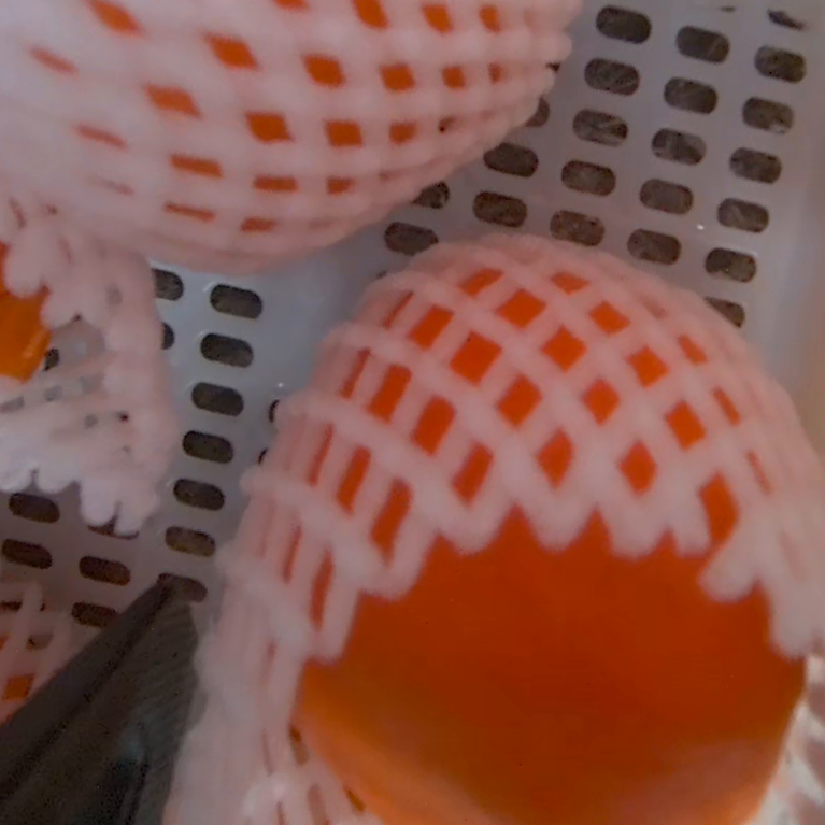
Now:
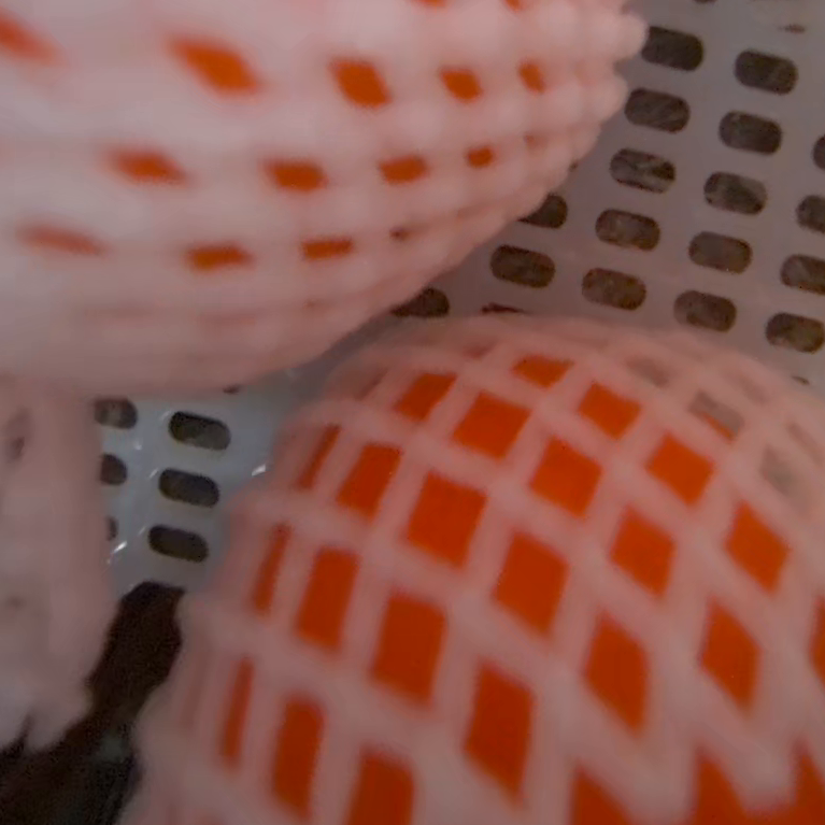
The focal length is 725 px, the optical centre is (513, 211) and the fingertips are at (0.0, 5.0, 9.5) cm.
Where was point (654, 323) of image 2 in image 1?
[612, 253]
